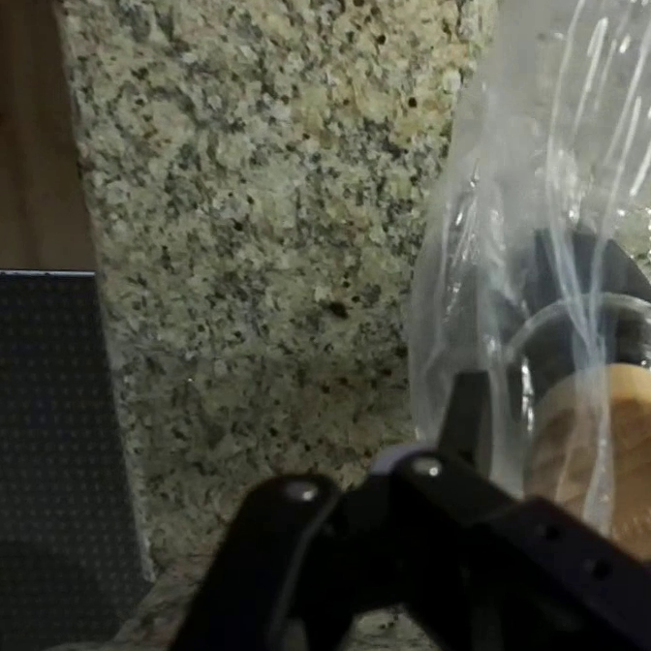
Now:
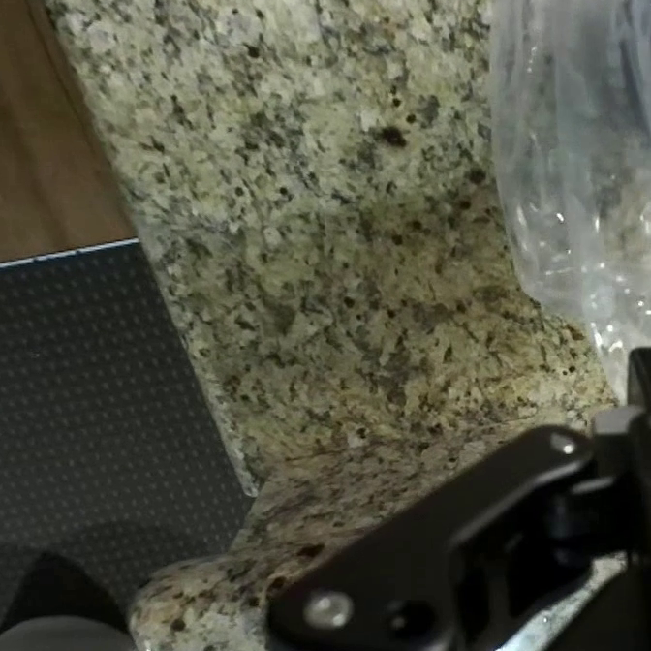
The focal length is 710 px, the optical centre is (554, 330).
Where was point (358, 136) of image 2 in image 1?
[310, 303]
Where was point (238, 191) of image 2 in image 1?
[200, 327]
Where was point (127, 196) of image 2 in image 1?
[105, 314]
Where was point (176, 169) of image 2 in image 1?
[152, 301]
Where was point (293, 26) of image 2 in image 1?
[274, 214]
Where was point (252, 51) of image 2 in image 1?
[237, 226]
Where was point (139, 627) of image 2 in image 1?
out of view
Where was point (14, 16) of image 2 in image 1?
[45, 54]
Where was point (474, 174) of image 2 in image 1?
[399, 350]
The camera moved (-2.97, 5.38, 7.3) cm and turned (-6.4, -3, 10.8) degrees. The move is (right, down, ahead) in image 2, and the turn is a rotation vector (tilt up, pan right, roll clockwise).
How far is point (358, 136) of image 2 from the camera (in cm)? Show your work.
In image 1: (310, 303)
Lens distortion: small
Without the rotation = (310, 303) rotated by (6.4, 3, -10.8) degrees = (341, 267)
Parallax in y = 267 - 136 = 131 px
Pixels from centre = 267 - 330 = -63 px
Depth = (focal length · move down - pixels from centre · move ahead) / parallax = (710 · 5.38 - (-63) · 7.3) / 131 = (3819.8 - (-459.9)) / 131 = 4279.7 / 131 = 32.7 cm
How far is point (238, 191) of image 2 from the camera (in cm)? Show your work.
In image 1: (200, 327)
Lens distortion: small
Without the rotation = (200, 327) rotated by (6.4, 3, -10.8) degrees = (243, 311)
Parallax in y = 311 - 191 = 120 px
Pixels from centre = 311 - 330 = -19 px
Depth = (focal length · move down - pixels from centre · move ahead) / parallax = (710 · 5.38 - (-19) · 7.3) / 120 = (3819.8 - (-138.7)) / 120 = 3958.5 / 120 = 33.0 cm
